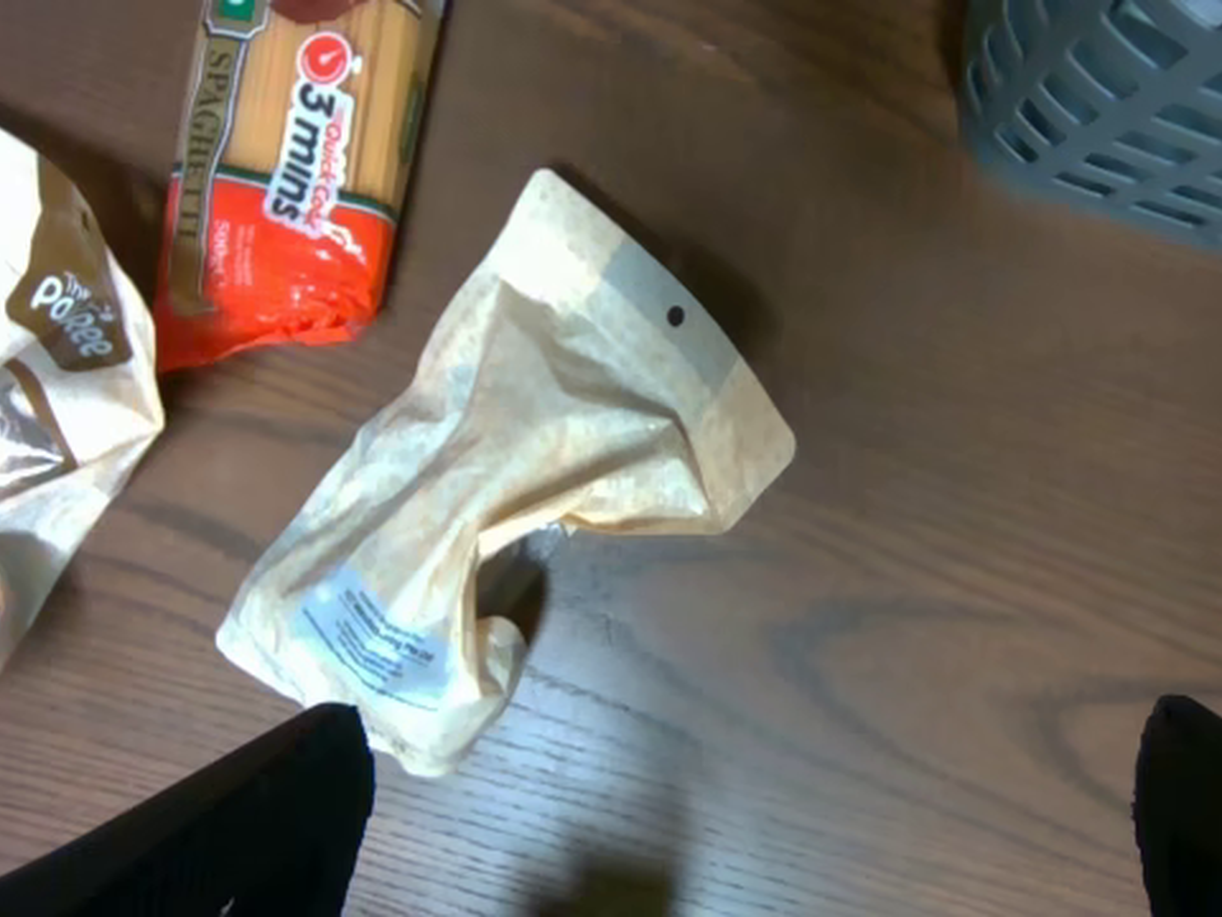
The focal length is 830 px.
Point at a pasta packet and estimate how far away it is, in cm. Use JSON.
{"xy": [309, 64], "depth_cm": 29.5}
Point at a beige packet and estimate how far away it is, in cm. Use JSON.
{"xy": [586, 419], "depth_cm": 29.3}
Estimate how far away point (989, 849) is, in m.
0.345
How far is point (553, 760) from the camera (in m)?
0.334
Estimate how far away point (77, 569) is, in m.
0.323
